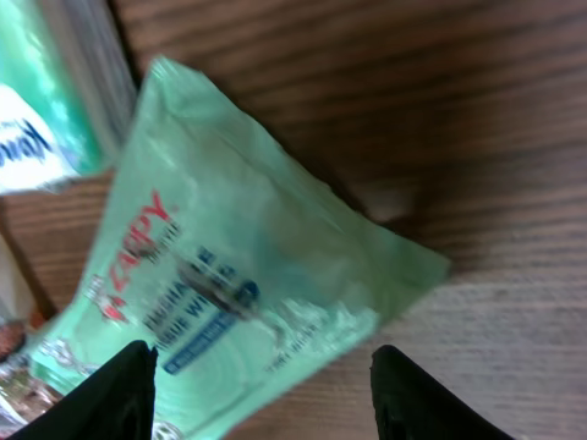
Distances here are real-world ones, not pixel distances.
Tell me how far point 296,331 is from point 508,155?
60 mm

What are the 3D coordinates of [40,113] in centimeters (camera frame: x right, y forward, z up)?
(-5.6, 8.4, 2.4)

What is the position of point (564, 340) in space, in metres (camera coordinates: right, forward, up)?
(0.068, 0.103, -0.030)

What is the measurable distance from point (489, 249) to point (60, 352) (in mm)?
130

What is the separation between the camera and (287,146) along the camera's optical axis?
10.1 cm

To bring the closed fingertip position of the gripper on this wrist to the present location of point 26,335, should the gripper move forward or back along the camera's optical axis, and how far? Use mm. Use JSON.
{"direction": "forward", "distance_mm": 51}

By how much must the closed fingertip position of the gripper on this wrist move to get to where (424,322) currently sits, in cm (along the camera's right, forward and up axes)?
(4.1, 1.7, 0.6)

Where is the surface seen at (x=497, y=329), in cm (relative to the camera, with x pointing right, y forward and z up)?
(5.4, 10.7, -2.9)

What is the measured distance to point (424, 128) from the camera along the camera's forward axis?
0.296ft

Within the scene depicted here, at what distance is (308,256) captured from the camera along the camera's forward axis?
0.083 meters

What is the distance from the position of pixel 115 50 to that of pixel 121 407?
8.1cm

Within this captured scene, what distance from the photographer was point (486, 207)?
94 mm

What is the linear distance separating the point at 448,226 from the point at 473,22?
45 millimetres

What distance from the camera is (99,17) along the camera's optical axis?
0.090 metres

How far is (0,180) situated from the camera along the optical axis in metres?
0.099

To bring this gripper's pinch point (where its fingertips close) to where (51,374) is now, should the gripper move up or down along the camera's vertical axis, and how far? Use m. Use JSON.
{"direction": "down", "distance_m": 0.020}

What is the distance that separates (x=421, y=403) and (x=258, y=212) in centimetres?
4.6

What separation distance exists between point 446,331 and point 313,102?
0.236 feet

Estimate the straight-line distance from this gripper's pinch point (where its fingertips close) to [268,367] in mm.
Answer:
3

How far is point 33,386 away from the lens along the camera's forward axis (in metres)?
0.147

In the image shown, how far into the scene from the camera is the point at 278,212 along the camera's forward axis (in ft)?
0.270

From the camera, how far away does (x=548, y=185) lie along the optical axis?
88 mm

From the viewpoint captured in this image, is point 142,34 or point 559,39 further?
point 142,34
